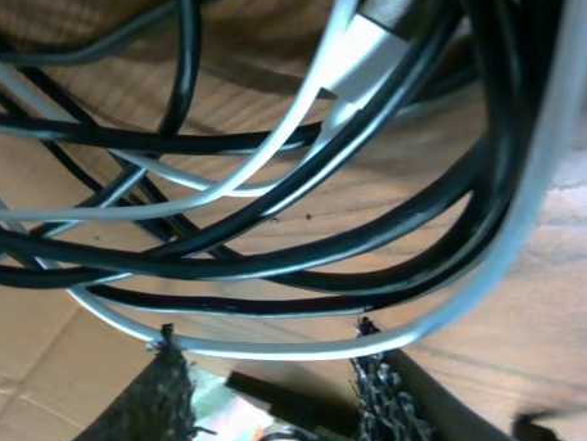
<question>What's the spatial distance between the spot at x=271, y=319 and the spot at x=96, y=183 in cm? Say it as you would aloud.</question>
<answer>thirteen centimetres</answer>
<question>What's the spatial distance between the spot at x=99, y=360 and the spot at x=320, y=401 in cm? Say it as you would aloud.</question>
<answer>fifty-three centimetres</answer>
<question>What's the spatial distance between the spot at x=265, y=250 and the spot at x=391, y=62 in cm? Say it as you would aloud.</question>
<answer>eleven centimetres</answer>
<question>Between the spot at x=265, y=250 and the spot at x=432, y=94, what's closest to the camera?</question>
<answer>the spot at x=432, y=94</answer>
<question>Of the spot at x=320, y=401 and the spot at x=96, y=183, which sits deeper in the scene?</question>
<answer>the spot at x=320, y=401</answer>
<question>Is the camera closer to the spot at x=271, y=319 than to the spot at x=391, y=62?</question>
<answer>no</answer>
<question>Say the depth of the spot at x=99, y=360. Measure in cm. Say it as you would aloud.</question>
<answer>seventy-five centimetres</answer>
